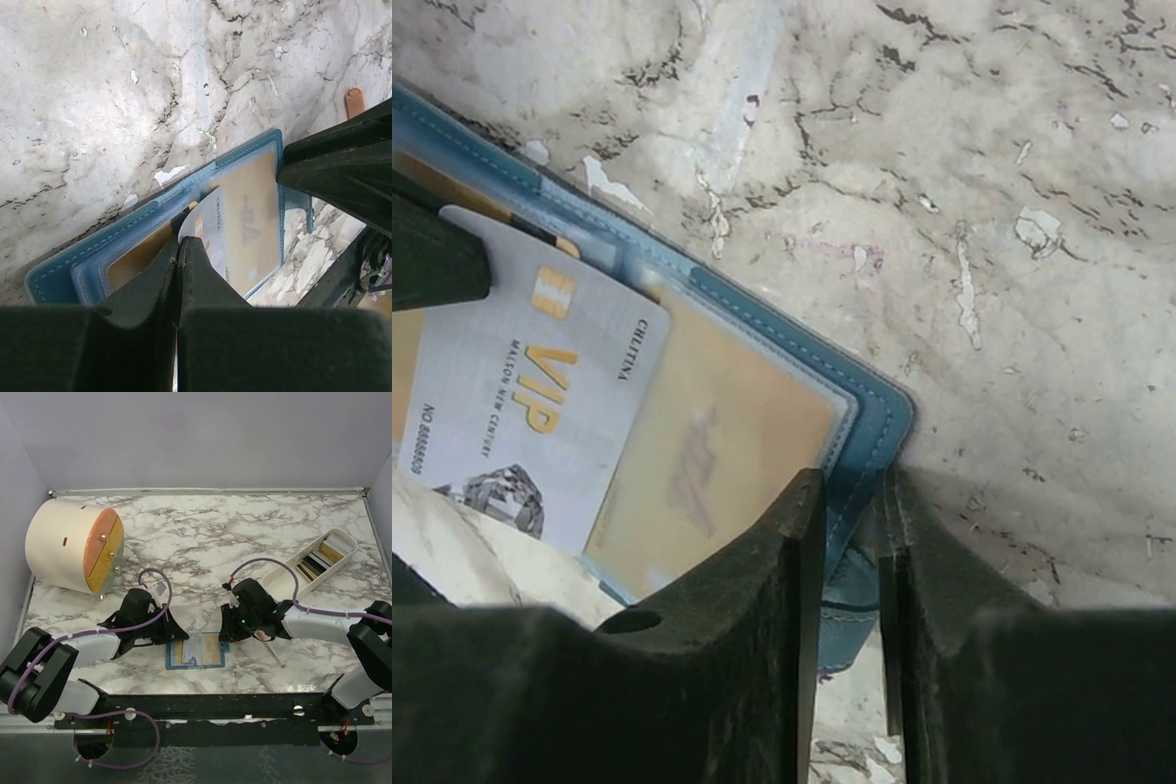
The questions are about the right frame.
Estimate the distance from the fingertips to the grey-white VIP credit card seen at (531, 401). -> ~8.6 cm.
